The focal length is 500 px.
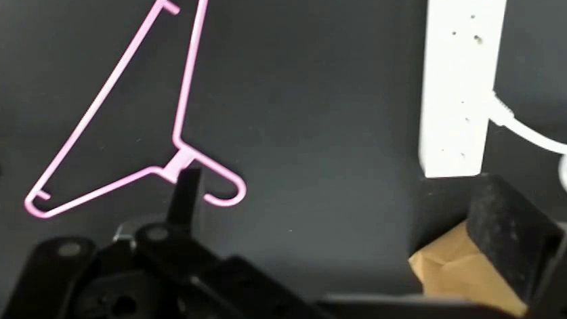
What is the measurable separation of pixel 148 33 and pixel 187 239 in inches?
15.39

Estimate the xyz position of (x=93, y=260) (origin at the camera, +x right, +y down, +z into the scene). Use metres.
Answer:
(-0.041, 0.022, 0.105)

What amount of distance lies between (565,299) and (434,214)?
51.8 centimetres

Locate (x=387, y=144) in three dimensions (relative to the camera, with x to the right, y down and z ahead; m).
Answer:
(0.109, -0.016, 0.535)

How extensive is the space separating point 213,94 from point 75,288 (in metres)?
0.419

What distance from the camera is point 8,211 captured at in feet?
2.043

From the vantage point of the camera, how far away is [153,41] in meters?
0.467

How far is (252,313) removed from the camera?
0.084m

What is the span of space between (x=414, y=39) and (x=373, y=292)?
37.1cm

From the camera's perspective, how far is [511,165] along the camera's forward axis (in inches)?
21.64

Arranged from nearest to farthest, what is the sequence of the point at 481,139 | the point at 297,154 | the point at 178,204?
the point at 178,204, the point at 481,139, the point at 297,154

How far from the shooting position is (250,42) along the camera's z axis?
0.466m

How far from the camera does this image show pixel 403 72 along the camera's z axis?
481 millimetres

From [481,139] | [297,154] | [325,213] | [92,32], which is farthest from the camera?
[325,213]

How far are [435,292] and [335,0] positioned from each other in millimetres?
319

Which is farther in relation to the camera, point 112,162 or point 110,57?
point 112,162

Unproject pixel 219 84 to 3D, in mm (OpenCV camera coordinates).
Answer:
(-65, -75, 495)

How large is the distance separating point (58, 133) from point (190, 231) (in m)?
0.475

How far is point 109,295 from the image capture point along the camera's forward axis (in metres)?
0.110

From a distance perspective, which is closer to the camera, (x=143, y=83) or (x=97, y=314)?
(x=97, y=314)

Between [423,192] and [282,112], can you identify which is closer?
[282,112]

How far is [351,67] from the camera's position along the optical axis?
1.573 ft

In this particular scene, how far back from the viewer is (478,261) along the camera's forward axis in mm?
517
